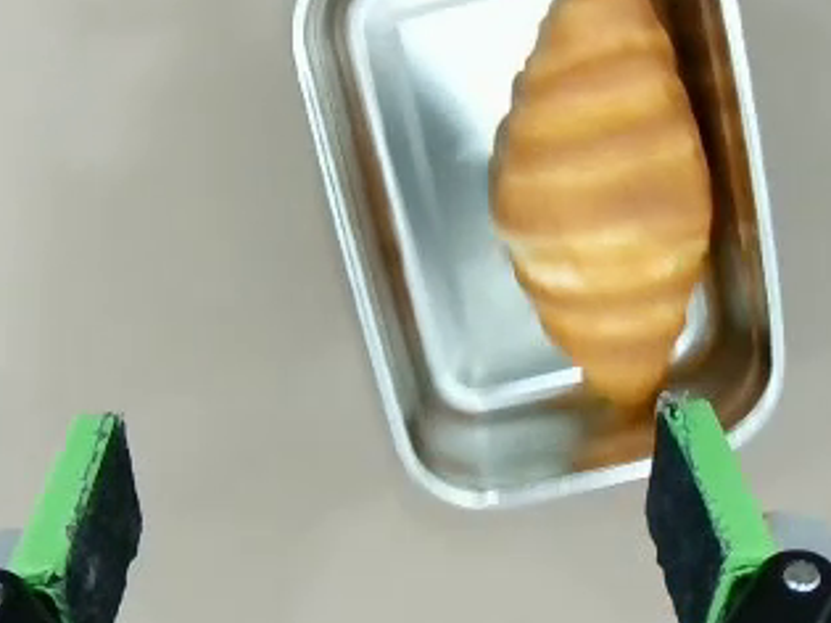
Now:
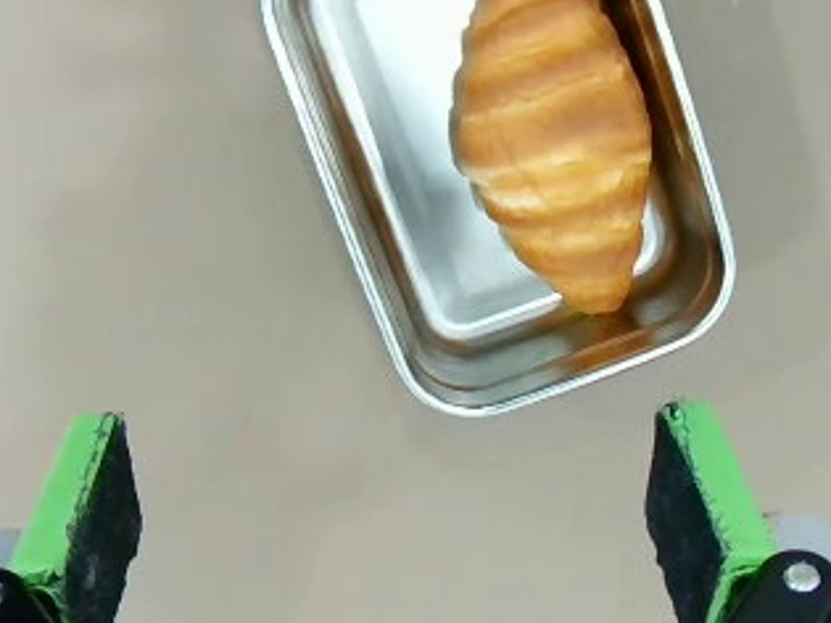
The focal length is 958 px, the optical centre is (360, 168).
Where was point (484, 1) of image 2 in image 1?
[545, 45]
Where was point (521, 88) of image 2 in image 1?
[576, 154]
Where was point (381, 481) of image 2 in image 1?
[363, 539]
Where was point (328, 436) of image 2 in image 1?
[312, 488]
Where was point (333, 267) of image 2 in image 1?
[340, 313]
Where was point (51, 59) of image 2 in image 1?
[50, 47]
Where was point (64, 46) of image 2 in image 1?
[66, 34]
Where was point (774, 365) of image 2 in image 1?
[797, 464]
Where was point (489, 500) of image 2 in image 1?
[476, 570]
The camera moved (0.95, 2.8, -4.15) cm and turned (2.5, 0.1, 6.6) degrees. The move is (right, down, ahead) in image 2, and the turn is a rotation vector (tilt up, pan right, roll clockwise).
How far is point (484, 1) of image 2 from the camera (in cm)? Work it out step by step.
Match in image 1: (545, 45)
Lens distortion: small
Corrected for the turn = (545, 45) rotated by (-2.5, -0.1, -6.6) degrees = (529, 67)
Parallax in y = 67 - 1 = 66 px
Pixels from centre = 67 - 168 = -101 px
Depth = (focal length · move down - pixels from centre · move ahead) / parallax = (958 · 2.8 - (-101) · (-4.15)) / 66 = (2682.4 - 419.15) / 66 = 2263.25 / 66 = 34.3 cm
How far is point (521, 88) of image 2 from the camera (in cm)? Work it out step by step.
Match in image 1: (576, 154)
Lens distortion: small
Corrected for the turn = (576, 154) rotated by (-2.5, -0.1, -6.6) degrees = (574, 171)
Parallax in y = 171 - 88 = 83 px
Pixels from centre = 171 - 168 = 3 px
Depth = (focal length · move down - pixels from centre · move ahead) / parallax = (958 · 2.8 - 3 · (-4.15)) / 83 = (2682.4 - (-12.45)) / 83 = 2694.85 / 83 = 32.5 cm
